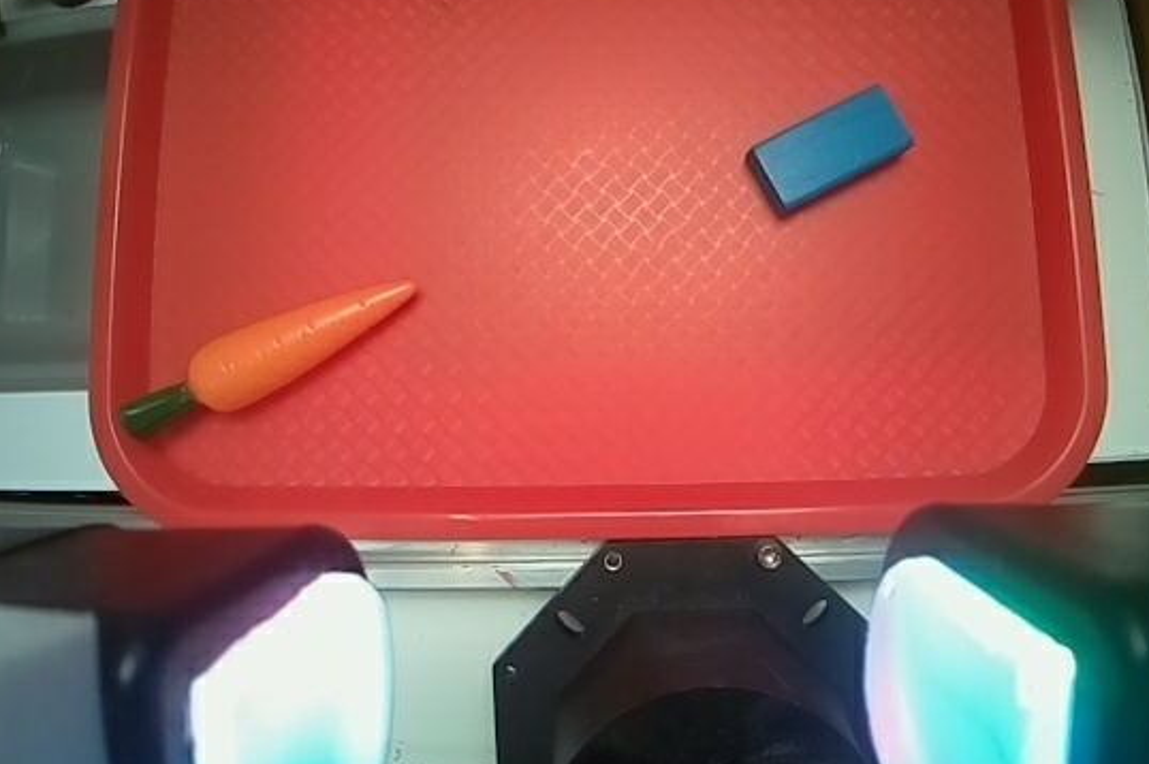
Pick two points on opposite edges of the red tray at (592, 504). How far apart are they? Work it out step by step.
Real span ≈ 41.3 cm
Opposite edges: (102, 189), (1085, 176)
Apparent span = √((1085 - 102)² + (189 - 176)²) = 983 px
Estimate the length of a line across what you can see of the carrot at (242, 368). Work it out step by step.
Real span ≈ 13.4 cm
Opposite edges: (123, 428), (411, 284)
Apparent span = √((411 - 123)² + (428 - 284)²) = 322 px
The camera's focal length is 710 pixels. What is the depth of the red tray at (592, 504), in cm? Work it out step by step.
Depth = focal length · real span / apparent span = 710 · 41.3 / 983 = 29.8 cm
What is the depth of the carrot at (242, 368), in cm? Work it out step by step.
Depth = focal length · real span / apparent span = 710 · 13.4 / 322 = 29.5 cm
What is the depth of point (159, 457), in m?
0.290
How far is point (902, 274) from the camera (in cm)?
29.4
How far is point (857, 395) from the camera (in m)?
0.289
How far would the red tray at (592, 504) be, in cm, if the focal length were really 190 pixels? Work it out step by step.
Depth = focal length · real span / apparent span = 190 · 41.3 / 983 = 8.0 cm
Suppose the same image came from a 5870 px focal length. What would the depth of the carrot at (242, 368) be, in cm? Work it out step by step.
Depth = focal length · real span / apparent span = 5870 · 13.4 / 322 = 244.3 cm
